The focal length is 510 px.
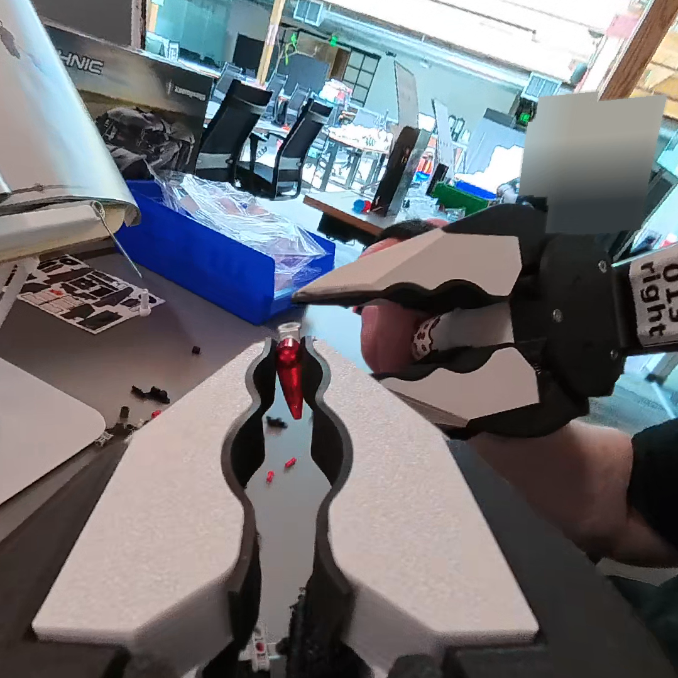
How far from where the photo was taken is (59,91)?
36.7 centimetres

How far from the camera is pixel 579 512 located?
0.413 m

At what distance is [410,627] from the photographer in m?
0.061

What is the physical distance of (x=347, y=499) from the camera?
8.0cm

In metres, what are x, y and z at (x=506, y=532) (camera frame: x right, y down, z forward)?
(0.025, 0.030, 0.077)

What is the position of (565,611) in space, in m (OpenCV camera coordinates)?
(0.029, 0.036, 0.065)

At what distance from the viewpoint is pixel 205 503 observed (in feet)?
0.253

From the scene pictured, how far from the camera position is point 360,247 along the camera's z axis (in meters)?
2.812

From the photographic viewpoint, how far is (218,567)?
66 mm

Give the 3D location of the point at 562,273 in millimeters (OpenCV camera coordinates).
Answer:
(92, -25, 232)

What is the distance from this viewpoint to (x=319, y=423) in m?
0.101

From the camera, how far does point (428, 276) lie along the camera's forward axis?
19.3cm
